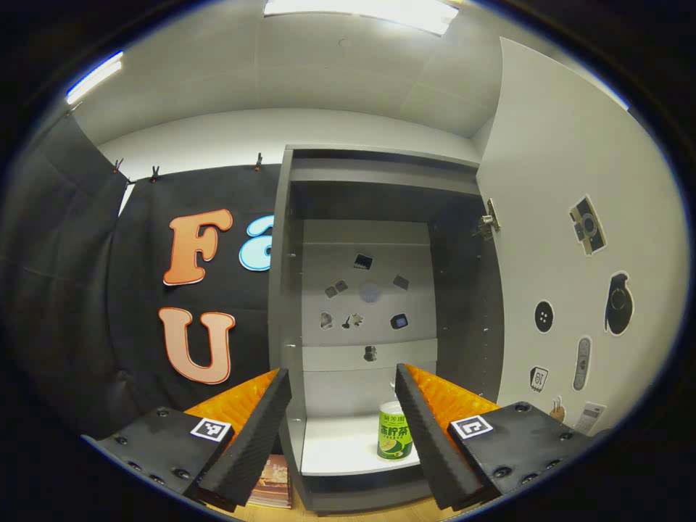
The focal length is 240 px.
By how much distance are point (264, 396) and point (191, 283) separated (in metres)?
0.752

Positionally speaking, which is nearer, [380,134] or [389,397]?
[389,397]

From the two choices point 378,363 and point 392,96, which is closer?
point 378,363

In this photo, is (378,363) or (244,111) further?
(244,111)

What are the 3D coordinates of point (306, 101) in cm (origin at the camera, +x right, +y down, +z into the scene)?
(-33.7, -152.5, 148.0)

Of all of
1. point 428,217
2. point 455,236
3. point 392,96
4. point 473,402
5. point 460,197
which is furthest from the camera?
point 392,96

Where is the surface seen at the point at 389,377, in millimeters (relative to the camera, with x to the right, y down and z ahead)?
(105, 328, 502)

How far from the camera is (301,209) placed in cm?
49.8

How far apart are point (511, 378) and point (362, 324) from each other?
0.376 m

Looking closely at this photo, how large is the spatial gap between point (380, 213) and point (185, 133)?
207.9 centimetres

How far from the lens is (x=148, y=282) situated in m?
0.634

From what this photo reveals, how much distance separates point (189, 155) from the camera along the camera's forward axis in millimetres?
1357

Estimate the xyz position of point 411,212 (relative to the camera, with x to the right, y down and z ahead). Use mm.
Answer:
(157, -135, 545)

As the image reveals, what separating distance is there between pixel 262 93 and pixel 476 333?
2214 millimetres

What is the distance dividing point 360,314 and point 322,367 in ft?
0.585

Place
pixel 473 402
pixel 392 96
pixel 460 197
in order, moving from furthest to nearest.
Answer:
pixel 392 96 > pixel 460 197 > pixel 473 402

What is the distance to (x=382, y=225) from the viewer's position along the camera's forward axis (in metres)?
0.622

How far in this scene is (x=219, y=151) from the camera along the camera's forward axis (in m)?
1.406

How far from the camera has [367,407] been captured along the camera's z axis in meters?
0.475

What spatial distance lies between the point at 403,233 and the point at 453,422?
0.596m

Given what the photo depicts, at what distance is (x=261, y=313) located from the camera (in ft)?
2.198

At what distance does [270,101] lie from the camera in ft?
4.745

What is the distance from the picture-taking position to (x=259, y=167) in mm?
873
